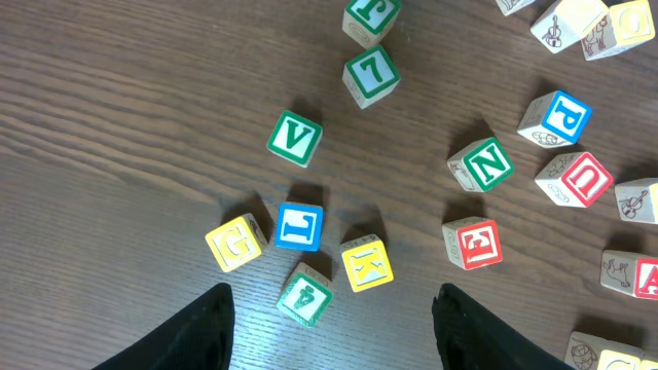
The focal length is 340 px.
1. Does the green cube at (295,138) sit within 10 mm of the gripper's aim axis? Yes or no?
No.
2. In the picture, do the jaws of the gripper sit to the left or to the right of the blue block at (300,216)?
Right.
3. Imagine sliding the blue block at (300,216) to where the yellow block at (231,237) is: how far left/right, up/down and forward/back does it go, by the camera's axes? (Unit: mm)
47 mm left, then 15 mm down, then 2 mm back.
